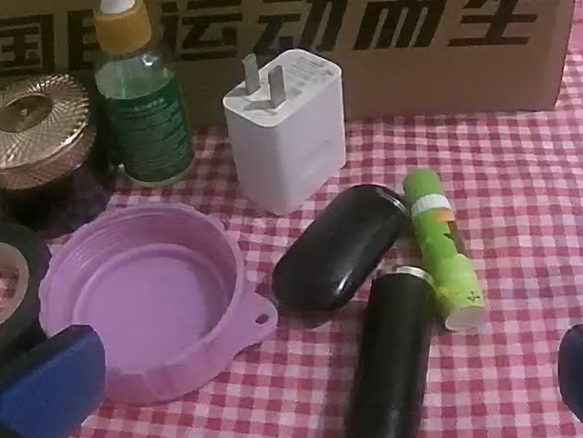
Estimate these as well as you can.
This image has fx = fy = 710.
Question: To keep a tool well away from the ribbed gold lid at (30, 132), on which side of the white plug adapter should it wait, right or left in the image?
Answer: Right.

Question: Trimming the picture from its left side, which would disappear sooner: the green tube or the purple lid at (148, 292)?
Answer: The purple lid.

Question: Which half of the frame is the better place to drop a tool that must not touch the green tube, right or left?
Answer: Left.

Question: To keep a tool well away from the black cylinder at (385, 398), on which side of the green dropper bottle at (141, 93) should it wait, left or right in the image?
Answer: Left.

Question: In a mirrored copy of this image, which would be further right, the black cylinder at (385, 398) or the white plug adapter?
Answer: The white plug adapter.

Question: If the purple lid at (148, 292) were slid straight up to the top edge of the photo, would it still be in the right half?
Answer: No.

